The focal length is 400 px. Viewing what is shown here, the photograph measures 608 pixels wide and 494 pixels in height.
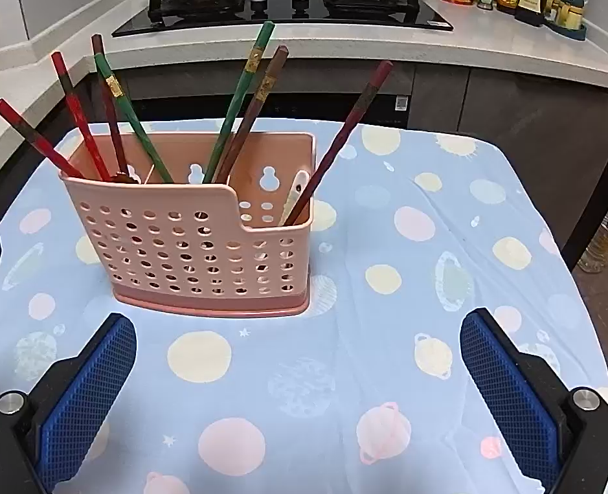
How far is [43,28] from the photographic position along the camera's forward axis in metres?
0.664

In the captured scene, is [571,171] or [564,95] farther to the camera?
[571,171]

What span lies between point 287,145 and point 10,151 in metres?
0.479

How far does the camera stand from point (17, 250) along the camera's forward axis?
37.6 centimetres

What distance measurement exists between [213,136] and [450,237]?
26.4 cm

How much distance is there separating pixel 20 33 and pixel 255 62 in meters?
0.742

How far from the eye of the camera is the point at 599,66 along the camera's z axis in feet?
2.240

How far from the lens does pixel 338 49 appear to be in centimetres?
67.5

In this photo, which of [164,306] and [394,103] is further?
[394,103]

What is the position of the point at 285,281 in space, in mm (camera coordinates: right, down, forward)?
(-15, 27, 319)

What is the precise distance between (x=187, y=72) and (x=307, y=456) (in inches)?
27.64

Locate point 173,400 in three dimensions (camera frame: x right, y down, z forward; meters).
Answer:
(-0.100, 0.122, 0.287)

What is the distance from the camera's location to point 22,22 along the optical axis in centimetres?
58.8

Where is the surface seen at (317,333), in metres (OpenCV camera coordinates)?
(0.011, 0.073, 0.331)

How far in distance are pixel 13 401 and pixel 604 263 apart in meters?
1.697

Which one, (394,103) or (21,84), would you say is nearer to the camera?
(21,84)

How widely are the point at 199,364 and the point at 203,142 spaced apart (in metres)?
0.176

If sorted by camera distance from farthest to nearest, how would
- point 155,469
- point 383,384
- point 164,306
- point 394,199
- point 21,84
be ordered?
point 21,84
point 394,199
point 164,306
point 383,384
point 155,469

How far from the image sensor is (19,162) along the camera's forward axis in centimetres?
50.2

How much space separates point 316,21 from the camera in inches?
28.83

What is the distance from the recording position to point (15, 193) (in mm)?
490

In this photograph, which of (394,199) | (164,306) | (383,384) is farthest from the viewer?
(394,199)

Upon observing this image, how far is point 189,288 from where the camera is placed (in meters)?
0.321
